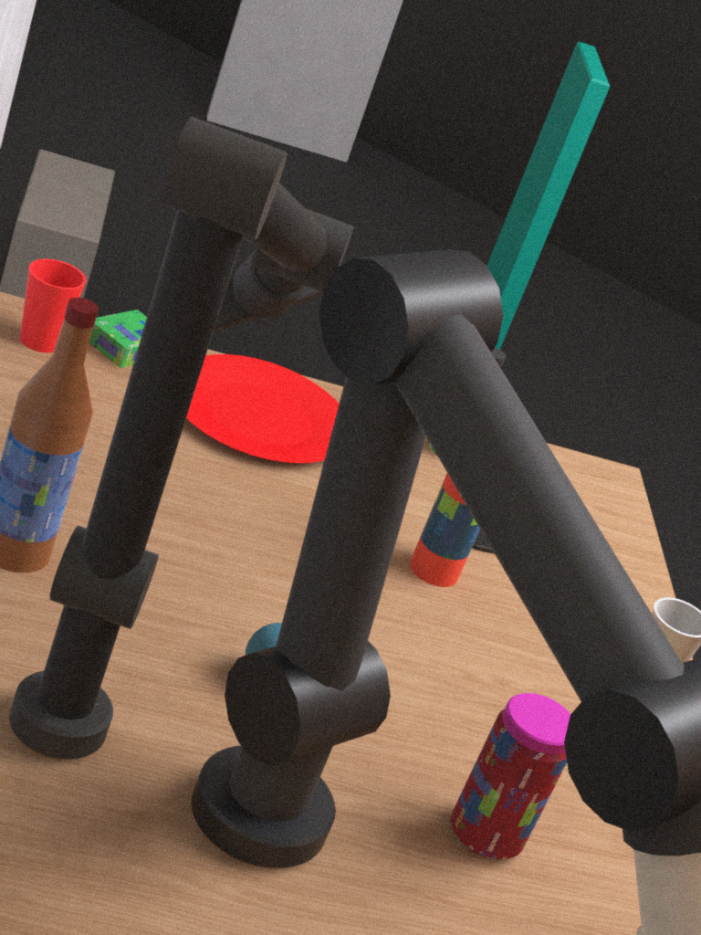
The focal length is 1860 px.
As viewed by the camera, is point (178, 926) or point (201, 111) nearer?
point (178, 926)

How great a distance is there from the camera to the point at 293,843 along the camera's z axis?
65.44 inches

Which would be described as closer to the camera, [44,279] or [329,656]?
[329,656]

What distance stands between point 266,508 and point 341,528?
640mm

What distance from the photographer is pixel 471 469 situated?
1397 millimetres

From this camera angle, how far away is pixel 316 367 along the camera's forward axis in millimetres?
4455

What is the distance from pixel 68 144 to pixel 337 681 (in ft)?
12.139

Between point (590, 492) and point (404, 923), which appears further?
point (590, 492)

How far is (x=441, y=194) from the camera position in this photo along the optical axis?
5.631 metres

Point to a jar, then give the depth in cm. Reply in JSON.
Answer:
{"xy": [512, 777], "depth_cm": 172.4}

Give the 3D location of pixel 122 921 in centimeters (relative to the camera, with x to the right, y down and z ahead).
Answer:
(-19.2, 38.3, 156.5)

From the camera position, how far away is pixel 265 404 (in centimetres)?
235.7

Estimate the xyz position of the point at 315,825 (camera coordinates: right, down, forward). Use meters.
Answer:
(-0.032, 0.326, 1.688)

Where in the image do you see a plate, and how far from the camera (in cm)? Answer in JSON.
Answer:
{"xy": [263, 409], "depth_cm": 234.6}

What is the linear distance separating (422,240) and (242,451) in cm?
312.0

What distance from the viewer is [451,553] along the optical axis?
6.957ft

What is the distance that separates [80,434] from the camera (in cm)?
184.6

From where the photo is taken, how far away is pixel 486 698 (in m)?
1.993

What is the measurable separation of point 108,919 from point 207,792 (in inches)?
6.42
